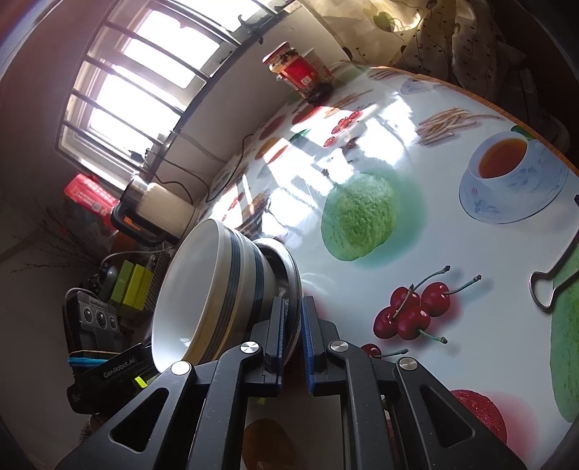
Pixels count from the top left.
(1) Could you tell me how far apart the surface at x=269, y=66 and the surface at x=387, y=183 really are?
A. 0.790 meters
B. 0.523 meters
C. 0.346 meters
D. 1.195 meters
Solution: C. 0.346 meters
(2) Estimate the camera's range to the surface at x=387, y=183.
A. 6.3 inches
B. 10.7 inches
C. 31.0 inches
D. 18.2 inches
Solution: A. 6.3 inches
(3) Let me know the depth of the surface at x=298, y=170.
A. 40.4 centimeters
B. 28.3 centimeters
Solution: B. 28.3 centimeters
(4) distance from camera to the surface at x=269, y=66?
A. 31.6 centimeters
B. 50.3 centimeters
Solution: A. 31.6 centimeters
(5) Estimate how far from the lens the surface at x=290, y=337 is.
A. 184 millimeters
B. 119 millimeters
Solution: B. 119 millimeters
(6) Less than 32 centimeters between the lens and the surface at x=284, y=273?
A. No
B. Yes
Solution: B. Yes
